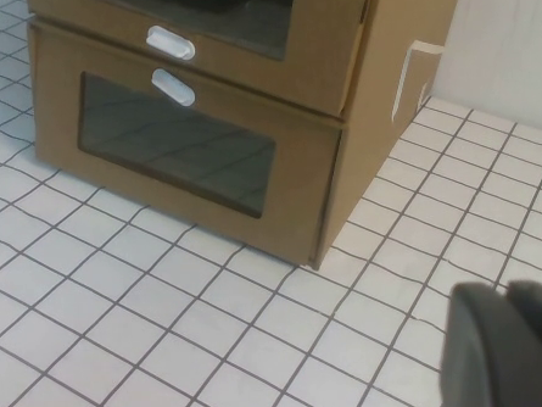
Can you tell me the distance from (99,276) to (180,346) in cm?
9.6

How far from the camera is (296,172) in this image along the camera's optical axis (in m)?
0.556

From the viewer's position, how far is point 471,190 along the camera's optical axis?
0.722m

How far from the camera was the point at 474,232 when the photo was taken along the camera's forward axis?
67.3 cm

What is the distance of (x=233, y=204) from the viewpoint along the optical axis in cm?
60.3

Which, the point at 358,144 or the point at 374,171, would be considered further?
the point at 374,171

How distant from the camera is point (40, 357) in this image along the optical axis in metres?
0.506

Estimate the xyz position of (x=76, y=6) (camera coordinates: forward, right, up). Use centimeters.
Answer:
(56.0, -15.0, 15.2)

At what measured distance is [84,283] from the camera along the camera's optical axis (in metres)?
0.566

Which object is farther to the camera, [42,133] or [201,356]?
[42,133]

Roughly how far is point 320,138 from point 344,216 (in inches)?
4.89

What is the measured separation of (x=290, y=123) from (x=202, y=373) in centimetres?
18.8

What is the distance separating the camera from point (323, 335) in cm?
55.5

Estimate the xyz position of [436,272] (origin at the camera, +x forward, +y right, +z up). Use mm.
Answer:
(625, 137, -57)

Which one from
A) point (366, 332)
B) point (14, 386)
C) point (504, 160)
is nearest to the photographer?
point (14, 386)

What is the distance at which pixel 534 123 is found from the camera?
2.710ft

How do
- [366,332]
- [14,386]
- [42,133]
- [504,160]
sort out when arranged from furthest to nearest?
[504,160]
[42,133]
[366,332]
[14,386]

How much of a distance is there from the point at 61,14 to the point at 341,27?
0.234 m

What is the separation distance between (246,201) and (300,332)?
0.114 m

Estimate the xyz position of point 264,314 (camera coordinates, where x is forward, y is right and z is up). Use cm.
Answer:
(56.3, -0.5, -8.5)

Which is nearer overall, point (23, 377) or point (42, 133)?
point (23, 377)

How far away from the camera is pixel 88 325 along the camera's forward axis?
0.534 meters

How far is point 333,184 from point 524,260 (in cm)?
20.5
